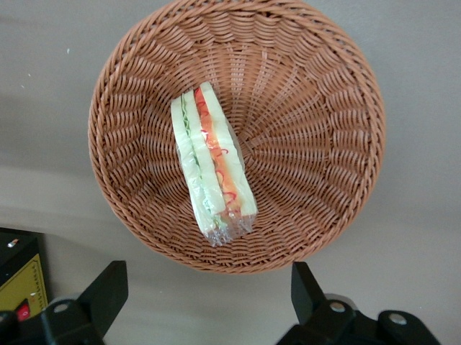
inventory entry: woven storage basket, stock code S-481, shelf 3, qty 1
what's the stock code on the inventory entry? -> S-481
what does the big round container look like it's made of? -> it looks like it's woven from brown wicker.
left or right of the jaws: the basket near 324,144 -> right
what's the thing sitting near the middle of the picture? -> it's a sandwich in clear plastic wrap.
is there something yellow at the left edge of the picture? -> yes, there's a black and yellow object at the lower left edge.
